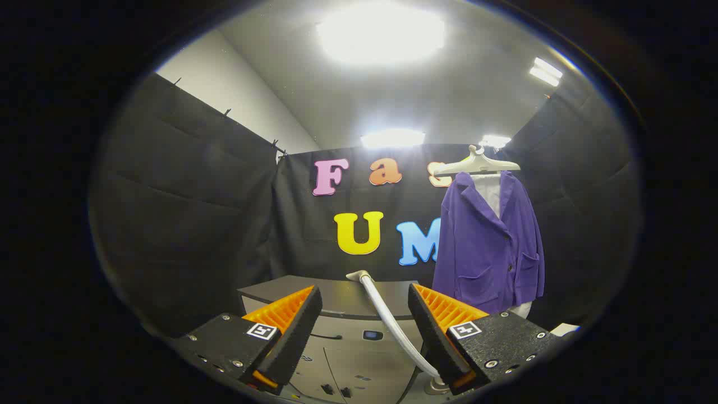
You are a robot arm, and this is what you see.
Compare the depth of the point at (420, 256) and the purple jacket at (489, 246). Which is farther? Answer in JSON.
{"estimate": "point at (420, 256)"}

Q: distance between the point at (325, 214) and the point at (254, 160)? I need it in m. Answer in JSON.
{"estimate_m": 0.656}

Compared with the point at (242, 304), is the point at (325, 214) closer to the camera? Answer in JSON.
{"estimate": false}

